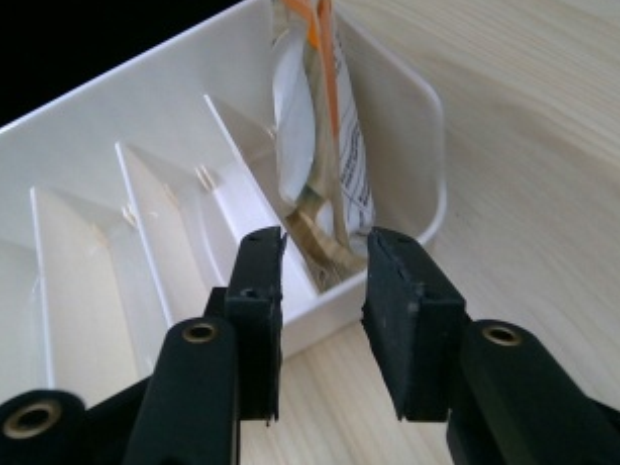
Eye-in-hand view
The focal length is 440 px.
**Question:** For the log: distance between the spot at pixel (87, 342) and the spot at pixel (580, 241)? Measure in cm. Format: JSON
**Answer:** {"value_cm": 23.3}

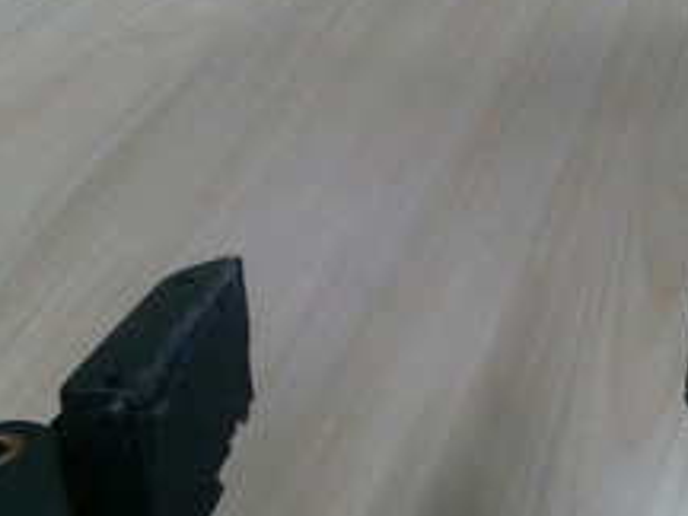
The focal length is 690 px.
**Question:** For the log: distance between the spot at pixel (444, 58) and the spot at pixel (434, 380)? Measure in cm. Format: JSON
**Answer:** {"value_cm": 11.9}

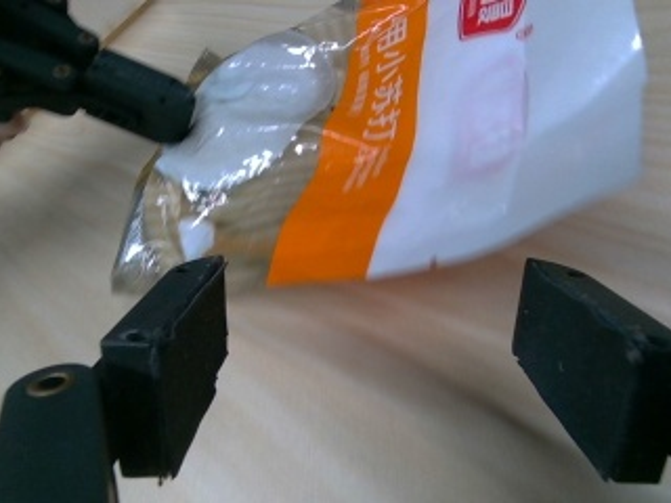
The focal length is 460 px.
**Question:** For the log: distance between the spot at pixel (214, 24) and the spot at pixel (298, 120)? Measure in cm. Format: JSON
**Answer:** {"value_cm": 18.0}

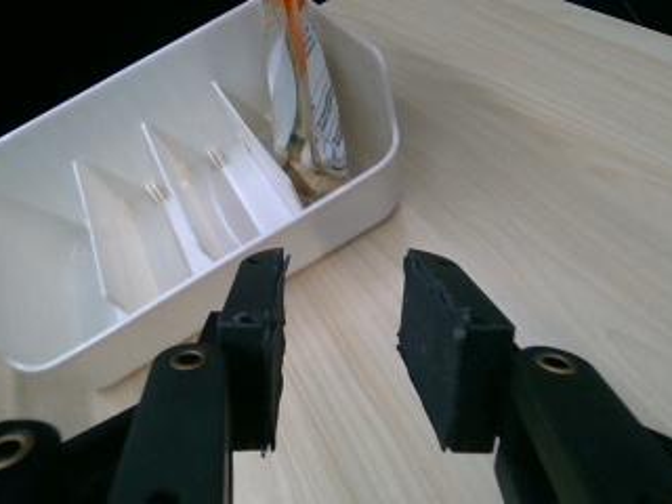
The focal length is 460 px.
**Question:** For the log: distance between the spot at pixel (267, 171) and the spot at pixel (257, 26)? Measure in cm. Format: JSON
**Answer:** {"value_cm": 8.9}

